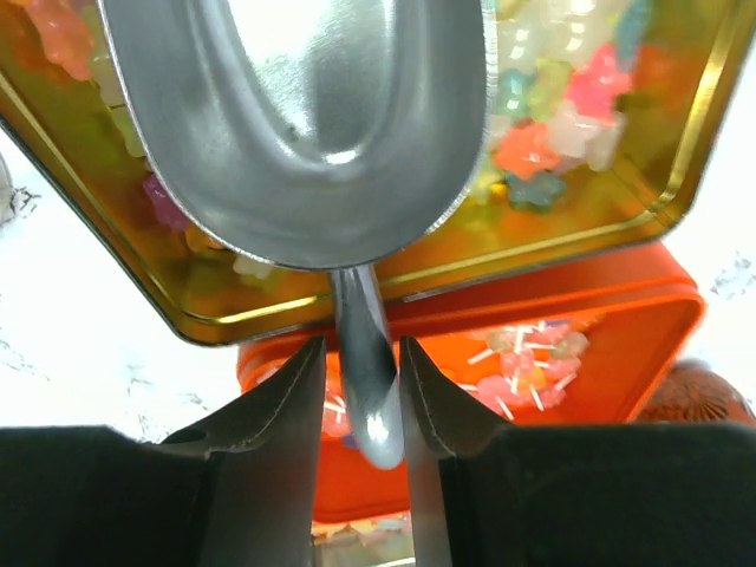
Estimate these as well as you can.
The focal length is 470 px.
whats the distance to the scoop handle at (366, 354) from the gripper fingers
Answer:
Approx. 11 millimeters.
